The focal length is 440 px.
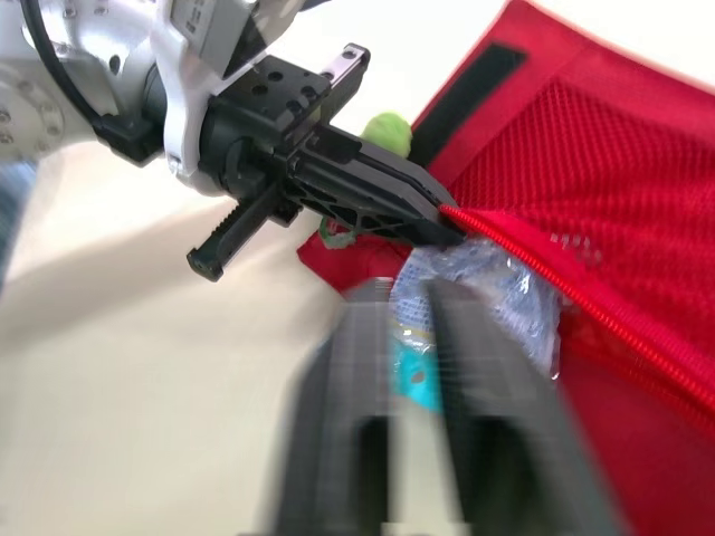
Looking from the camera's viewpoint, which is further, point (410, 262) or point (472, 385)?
point (410, 262)

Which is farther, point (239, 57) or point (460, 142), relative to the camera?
point (460, 142)

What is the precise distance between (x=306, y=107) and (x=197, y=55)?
41 mm

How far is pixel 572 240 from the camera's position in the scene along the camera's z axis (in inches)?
6.74

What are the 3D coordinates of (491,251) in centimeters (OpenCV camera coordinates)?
(4.6, -0.6, 15.3)

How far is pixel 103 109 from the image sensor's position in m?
0.192

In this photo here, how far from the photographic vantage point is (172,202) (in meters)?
0.296

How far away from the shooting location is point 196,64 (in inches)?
5.88

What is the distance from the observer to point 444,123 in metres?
0.213

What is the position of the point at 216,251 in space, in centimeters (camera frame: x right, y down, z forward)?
(-5.4, -0.6, 16.6)

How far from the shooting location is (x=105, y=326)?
230 millimetres

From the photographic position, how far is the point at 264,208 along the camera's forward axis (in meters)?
0.180

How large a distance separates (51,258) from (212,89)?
20.4 cm

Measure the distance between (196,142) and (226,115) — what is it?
0.017 meters

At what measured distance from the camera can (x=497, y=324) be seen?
7.4 cm

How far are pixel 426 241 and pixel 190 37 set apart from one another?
109 mm

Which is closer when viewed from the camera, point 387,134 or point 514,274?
point 514,274

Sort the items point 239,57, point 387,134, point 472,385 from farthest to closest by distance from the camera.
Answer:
point 387,134 → point 239,57 → point 472,385

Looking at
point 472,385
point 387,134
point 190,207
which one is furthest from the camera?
point 190,207

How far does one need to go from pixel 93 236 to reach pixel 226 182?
169mm

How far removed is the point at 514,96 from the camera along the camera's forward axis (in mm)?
212

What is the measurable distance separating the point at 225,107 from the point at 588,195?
151 millimetres

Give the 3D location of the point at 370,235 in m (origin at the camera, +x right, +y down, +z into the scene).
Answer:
(0.005, -0.014, 0.186)
